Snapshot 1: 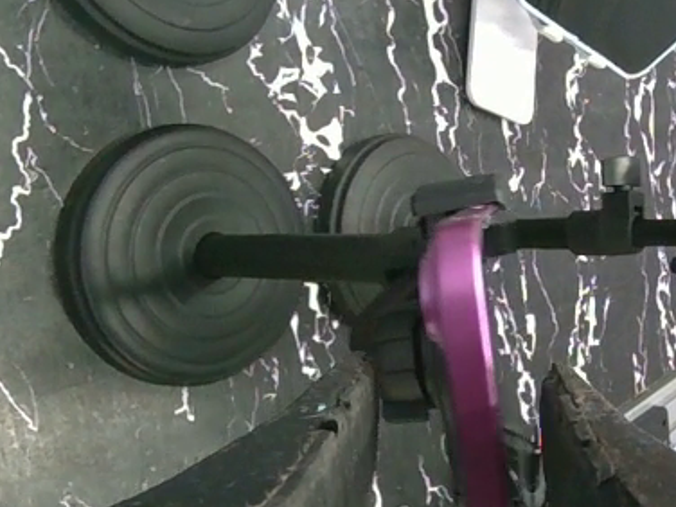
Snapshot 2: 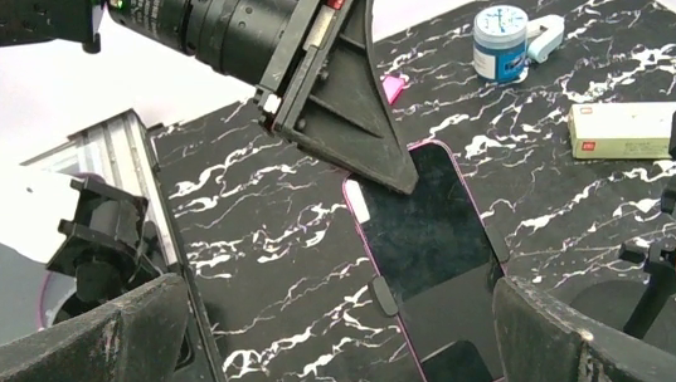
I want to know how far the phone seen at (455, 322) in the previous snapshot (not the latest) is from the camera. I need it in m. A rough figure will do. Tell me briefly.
That's 0.12 meters.

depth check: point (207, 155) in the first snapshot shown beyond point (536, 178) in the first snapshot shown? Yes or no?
no

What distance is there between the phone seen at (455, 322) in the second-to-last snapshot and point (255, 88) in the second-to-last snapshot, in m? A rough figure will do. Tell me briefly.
Just about 0.28 meters.

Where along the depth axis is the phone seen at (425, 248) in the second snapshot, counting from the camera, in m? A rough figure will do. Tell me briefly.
About 0.32 meters.

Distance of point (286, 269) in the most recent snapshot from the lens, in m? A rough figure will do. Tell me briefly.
0.58 meters.

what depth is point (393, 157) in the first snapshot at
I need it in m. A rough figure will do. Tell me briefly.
0.42 meters from the camera.

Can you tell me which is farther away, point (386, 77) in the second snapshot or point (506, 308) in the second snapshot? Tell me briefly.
Probably point (386, 77) in the second snapshot.

